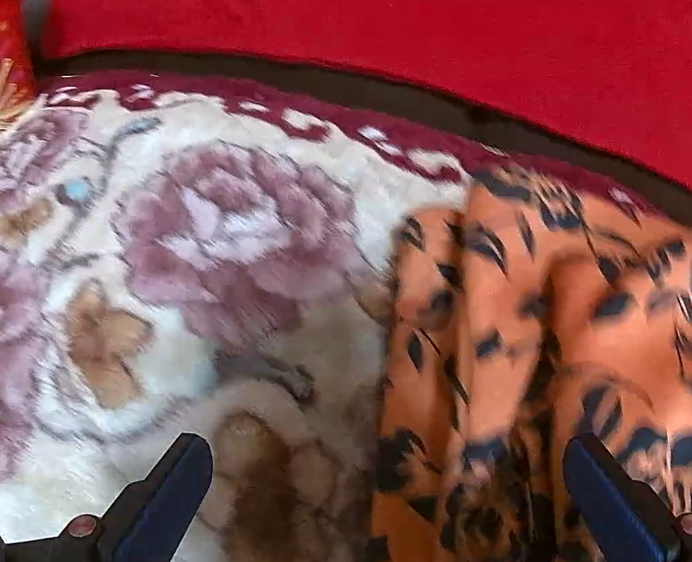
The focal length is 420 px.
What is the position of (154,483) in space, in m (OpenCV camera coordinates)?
(-0.045, 0.045, 0.079)

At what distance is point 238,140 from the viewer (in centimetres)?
24.2

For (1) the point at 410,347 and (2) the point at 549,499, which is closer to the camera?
(2) the point at 549,499

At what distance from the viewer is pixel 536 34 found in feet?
0.934

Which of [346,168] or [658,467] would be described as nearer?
[658,467]

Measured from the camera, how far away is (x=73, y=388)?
5.39 inches

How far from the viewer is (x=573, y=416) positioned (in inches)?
4.10

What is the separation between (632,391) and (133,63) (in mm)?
456

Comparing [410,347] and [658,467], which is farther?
[410,347]

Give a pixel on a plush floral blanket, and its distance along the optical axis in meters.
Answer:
(114, 291), 0.166 meters

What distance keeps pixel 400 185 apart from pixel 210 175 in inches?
4.43

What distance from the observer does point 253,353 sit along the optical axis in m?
0.169

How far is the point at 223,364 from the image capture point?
0.533 ft

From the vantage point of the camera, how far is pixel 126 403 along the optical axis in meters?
0.141

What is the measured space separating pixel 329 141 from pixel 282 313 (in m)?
0.136

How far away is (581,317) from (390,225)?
12.4 cm

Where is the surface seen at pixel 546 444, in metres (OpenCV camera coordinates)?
(0.061, 0.050, 0.110)

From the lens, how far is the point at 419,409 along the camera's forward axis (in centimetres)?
14.3
